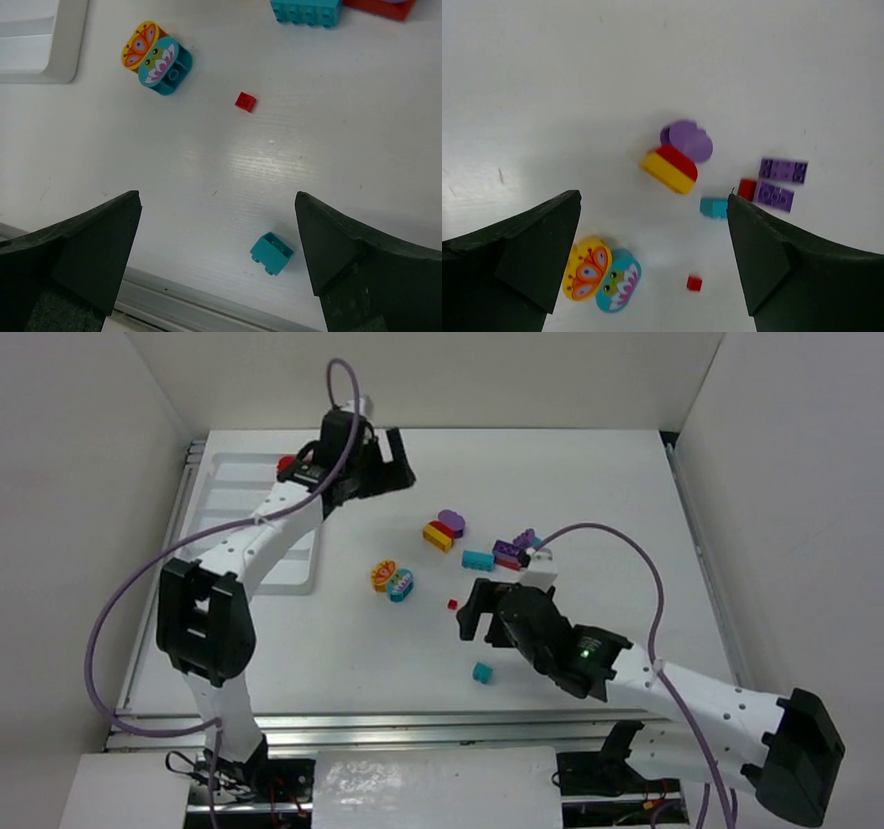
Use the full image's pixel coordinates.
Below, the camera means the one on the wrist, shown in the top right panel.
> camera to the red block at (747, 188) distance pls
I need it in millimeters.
378 millimeters
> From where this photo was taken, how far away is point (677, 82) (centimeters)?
35.9 centimeters
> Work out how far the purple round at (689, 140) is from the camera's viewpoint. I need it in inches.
13.0 inches
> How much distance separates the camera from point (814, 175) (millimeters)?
457 millimeters
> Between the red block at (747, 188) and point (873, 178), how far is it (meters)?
0.321 meters
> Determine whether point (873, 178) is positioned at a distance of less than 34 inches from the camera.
yep
